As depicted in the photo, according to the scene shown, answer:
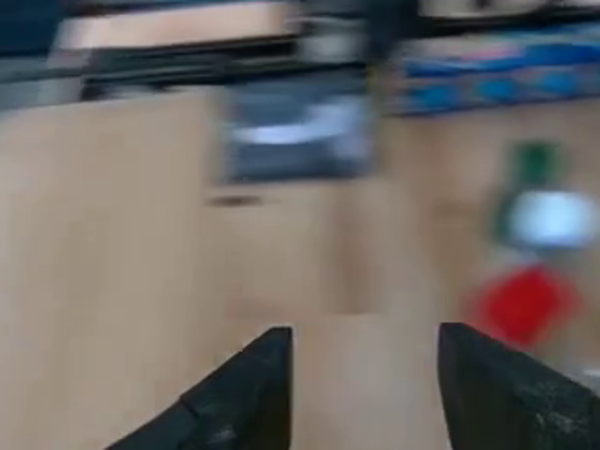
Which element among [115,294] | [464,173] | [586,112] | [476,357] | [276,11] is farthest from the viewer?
[276,11]

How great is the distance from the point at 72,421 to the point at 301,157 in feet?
1.110

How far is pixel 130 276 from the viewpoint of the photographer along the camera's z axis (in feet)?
1.846

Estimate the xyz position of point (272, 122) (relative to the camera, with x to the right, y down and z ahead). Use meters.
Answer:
(-0.031, -0.114, 0.668)

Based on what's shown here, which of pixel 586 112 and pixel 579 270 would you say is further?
pixel 586 112

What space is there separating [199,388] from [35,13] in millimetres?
2262

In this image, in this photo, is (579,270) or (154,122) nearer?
(579,270)

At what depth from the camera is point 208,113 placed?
2.259ft

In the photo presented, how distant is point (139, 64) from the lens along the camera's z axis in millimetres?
739

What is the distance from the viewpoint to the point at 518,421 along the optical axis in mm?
69

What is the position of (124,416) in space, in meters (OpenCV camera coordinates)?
(-0.143, 0.156, 0.476)

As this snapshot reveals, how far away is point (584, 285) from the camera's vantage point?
0.523m

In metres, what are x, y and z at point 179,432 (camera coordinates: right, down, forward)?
(-0.014, 0.024, 0.066)

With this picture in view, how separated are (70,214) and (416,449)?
16.26 inches

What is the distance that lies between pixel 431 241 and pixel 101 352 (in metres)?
0.318

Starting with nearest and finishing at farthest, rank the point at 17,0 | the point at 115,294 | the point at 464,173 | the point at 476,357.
1. the point at 476,357
2. the point at 115,294
3. the point at 464,173
4. the point at 17,0

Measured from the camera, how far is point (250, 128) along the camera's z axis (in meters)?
0.665

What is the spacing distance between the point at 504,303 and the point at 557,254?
2.37 inches

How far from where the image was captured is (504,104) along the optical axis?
0.669 m

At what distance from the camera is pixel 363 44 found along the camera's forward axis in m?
0.720

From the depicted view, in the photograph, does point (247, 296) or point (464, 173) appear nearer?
point (247, 296)

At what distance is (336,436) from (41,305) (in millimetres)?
300

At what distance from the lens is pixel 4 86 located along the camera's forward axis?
2.097m
